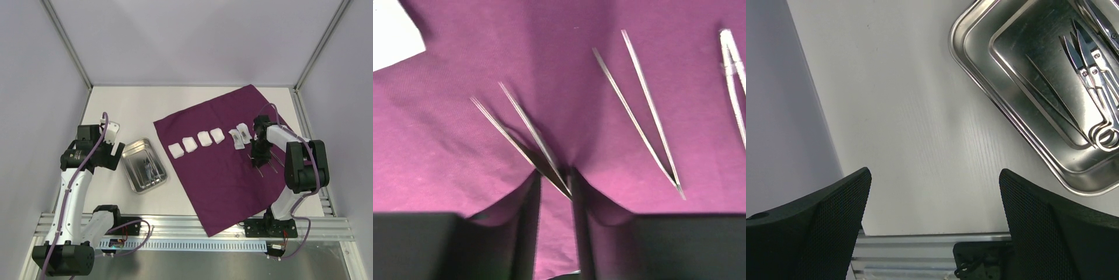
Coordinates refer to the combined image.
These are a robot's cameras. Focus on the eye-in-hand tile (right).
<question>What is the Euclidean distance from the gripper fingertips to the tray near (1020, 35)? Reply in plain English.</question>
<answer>The fingertips are 20.0 centimetres from the tray near (1020, 35).</answer>
